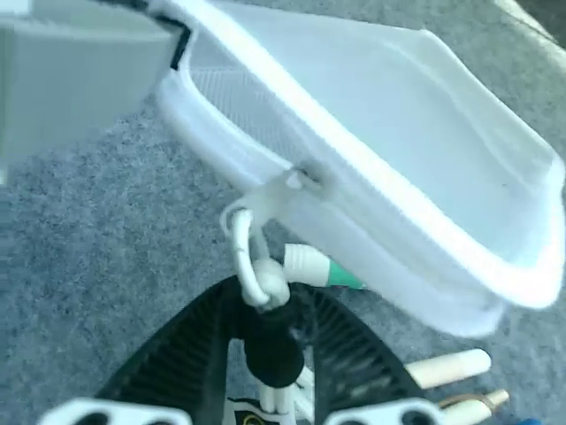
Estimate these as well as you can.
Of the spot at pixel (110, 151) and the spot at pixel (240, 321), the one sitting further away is the spot at pixel (110, 151).
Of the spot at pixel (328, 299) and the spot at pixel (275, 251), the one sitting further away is the spot at pixel (275, 251).
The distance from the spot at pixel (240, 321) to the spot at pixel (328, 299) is 26 mm.
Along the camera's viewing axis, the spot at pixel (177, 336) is 96 mm out.
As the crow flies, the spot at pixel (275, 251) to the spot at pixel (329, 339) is 109 mm.
